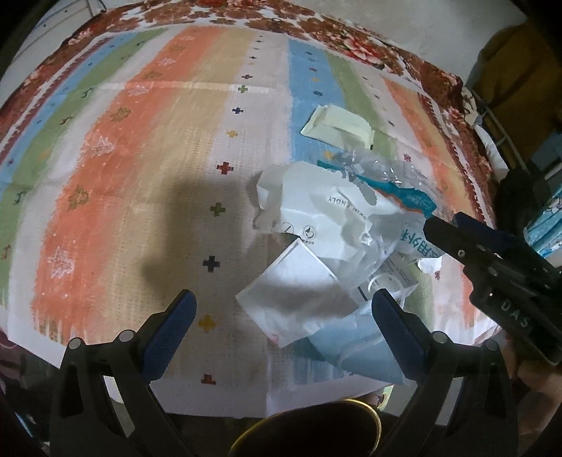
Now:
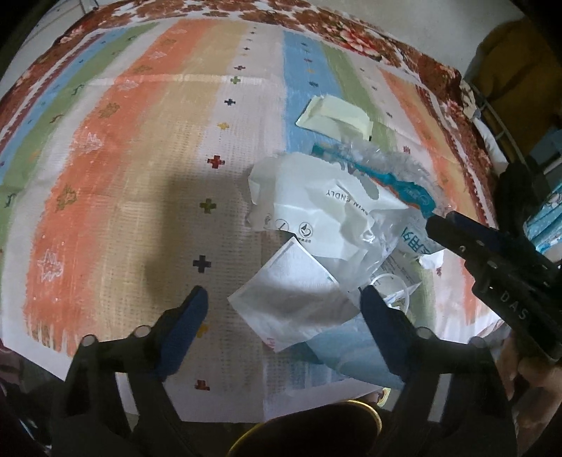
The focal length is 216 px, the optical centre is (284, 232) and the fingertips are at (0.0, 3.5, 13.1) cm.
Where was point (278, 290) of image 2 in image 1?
[283, 288]
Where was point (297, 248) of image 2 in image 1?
[302, 249]
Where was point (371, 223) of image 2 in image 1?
[369, 226]
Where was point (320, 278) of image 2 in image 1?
[323, 277]
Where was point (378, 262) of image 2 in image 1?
[376, 262]
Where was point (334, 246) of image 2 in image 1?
[335, 248]
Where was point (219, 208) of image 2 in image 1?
[227, 212]
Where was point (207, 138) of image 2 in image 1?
[216, 145]
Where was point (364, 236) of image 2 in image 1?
[362, 238]
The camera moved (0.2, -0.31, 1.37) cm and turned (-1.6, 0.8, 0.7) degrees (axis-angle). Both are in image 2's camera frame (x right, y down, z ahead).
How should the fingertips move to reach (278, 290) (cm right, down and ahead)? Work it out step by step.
Match in image 1: (283, 288)
Lens distortion: small
Corrected for the turn = (283, 288) rotated by (1.6, -0.8, -0.7) degrees = (281, 282)
Disparity in y = 282 − 290 = -8 px, too small to triangulate
Depth by eye ≈ 13.8 cm
Right of the camera = (x − centre x) × depth ÷ focal length = (278 − 284) × 13.8 ÷ 216 = -0.4 cm
Down from the camera = (y − centre y) × depth ÷ focal length = (290 − 232) × 13.8 ÷ 216 = 3.7 cm
From the fingertips = (right, down, depth) − fingertips = (-0.4, 3.7, 13.8) − (0.0, 3.5, 13.1) = (-0.4, 0.2, 0.7) cm
Between the fingers? maybe
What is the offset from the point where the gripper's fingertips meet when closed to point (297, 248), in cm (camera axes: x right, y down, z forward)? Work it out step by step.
Match in image 1: (302, 249)
Lens distortion: small
Corrected for the turn = (302, 249) rotated by (1.6, -0.8, -0.7) degrees = (299, 243)
Disparity in y = 243 − 248 = -5 px, too small to triangulate
Depth by eye ≈ 12.7 cm
Right of the camera = (x − centre x) × depth ÷ focal length = (297 − 284) × 12.7 ÷ 216 = 0.8 cm
Down from the camera = (y − centre y) × depth ÷ focal length = (248 − 232) × 12.7 ÷ 216 = 0.9 cm
From the fingertips = (right, down, depth) − fingertips = (0.8, 0.9, 12.7) − (0.0, 3.5, 13.1) = (0.8, -2.6, -0.4) cm
Between the fingers? no
